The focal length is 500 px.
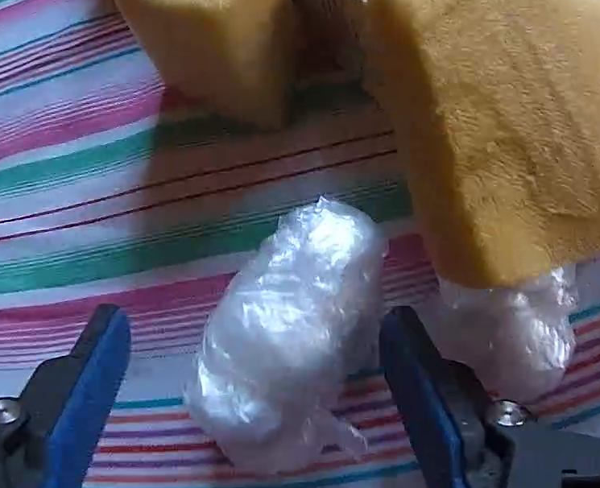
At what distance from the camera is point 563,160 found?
0.080m

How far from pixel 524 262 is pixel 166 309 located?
0.116 m

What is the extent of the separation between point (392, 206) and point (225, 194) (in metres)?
0.056

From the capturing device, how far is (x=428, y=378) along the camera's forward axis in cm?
9.3

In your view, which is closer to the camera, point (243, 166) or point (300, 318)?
point (300, 318)

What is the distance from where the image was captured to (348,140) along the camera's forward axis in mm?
167

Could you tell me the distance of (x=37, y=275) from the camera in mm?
169

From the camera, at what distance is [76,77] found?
19.8cm

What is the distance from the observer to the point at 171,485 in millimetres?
140

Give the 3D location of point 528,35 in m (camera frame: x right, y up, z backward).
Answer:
(0.045, 0.038, -0.082)

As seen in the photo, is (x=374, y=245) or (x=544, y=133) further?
(x=374, y=245)

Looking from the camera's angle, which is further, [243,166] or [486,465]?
[243,166]

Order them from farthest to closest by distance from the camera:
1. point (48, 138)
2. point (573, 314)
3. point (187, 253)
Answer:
point (48, 138), point (187, 253), point (573, 314)

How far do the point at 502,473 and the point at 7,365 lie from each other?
168 millimetres

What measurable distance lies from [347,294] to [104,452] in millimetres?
100

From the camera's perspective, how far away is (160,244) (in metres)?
0.166

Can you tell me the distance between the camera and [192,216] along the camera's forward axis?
167 millimetres

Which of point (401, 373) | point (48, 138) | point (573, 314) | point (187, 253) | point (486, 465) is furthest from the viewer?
point (48, 138)

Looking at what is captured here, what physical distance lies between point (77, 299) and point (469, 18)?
152 millimetres

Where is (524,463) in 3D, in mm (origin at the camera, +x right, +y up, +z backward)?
(37, -37, -70)

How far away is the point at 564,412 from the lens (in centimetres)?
12.8

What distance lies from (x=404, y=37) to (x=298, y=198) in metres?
0.083

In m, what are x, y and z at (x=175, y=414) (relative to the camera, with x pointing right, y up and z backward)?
(-0.038, -0.055, -0.147)
